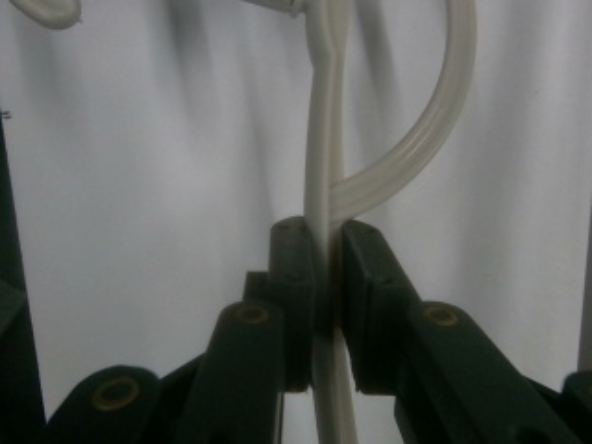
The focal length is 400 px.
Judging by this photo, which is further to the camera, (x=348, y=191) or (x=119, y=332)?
(x=119, y=332)

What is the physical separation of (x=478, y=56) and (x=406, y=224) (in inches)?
2.93

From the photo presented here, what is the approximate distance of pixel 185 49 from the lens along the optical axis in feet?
0.49

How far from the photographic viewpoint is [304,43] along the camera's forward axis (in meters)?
0.15

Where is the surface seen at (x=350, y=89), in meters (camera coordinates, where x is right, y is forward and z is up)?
(0.021, 0.156, 0.051)

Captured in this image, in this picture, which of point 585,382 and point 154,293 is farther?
point 154,293

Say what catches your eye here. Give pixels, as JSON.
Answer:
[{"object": "hanger", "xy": [322, 139]}]

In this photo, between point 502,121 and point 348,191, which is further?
point 502,121

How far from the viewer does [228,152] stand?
150 mm

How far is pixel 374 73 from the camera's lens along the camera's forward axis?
0.16 m

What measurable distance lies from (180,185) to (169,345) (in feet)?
0.19

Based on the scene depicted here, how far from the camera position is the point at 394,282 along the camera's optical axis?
0.07m

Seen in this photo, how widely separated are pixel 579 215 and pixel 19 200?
0.703 feet

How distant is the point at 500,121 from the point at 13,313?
0.25 metres

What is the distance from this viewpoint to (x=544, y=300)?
16.0 cm

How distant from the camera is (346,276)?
0.290ft

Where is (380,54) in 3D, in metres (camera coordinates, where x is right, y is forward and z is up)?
(0.033, 0.158, 0.065)

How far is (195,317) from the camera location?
0.14m
